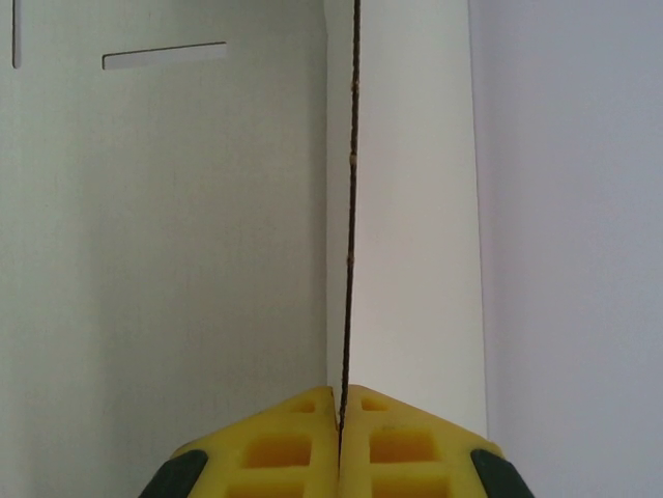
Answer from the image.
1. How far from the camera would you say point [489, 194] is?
549 millimeters
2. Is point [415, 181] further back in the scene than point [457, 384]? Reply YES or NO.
NO
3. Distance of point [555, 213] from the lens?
502 millimeters
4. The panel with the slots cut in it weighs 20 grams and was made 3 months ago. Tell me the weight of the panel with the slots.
The panel with the slots weighs 20 grams.
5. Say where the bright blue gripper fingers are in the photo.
They're yellow, not blue; bottom centre.
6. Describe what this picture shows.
Two yellow gripper fingers meet at a thin, dark brown line running up between pale panels, with narrow slots cut in the greyish panel on the left and a pale lilac surface on the right.
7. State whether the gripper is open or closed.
Closed, or nearly so.
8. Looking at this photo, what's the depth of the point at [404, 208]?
364 millimeters
